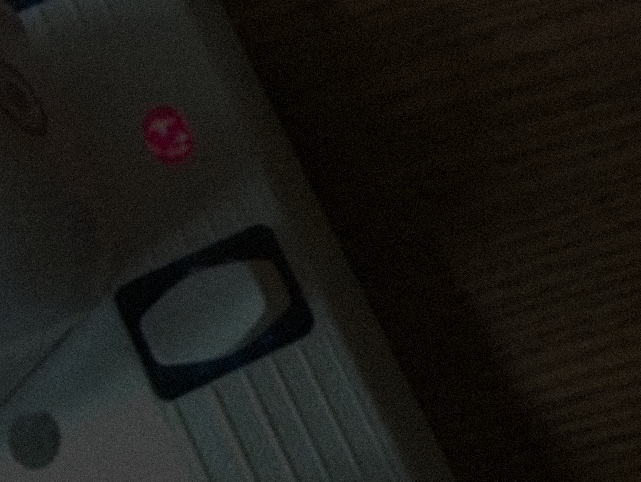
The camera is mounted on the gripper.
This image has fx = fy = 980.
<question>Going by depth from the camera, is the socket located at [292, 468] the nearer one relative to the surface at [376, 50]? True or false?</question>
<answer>True</answer>
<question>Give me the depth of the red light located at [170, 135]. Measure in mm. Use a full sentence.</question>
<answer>The camera is separated from the red light located at [170, 135] by 130 mm.</answer>
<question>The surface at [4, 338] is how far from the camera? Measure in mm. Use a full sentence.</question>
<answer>The distance from the camera to the surface at [4, 338] is 110 mm.</answer>
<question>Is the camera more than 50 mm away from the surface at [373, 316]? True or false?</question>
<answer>True</answer>
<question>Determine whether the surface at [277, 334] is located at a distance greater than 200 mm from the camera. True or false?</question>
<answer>False</answer>
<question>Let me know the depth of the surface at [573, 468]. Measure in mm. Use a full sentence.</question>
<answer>By my estimate, the surface at [573, 468] is 128 mm from the camera.</answer>
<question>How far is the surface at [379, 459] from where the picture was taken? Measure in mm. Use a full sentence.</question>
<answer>The surface at [379, 459] lies at roughly 118 mm from the camera.</answer>
